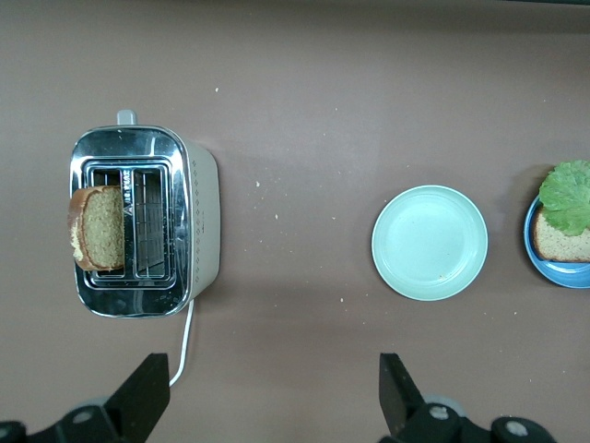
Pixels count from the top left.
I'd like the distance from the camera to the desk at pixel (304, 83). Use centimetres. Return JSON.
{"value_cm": 61.6}

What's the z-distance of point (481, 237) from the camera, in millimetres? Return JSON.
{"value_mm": 613}

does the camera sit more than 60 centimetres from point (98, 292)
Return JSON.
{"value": false}

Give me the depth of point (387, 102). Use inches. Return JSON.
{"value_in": 24.2}

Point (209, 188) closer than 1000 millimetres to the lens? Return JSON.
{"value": true}

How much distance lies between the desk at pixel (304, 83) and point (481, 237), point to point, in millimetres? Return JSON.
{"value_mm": 405}

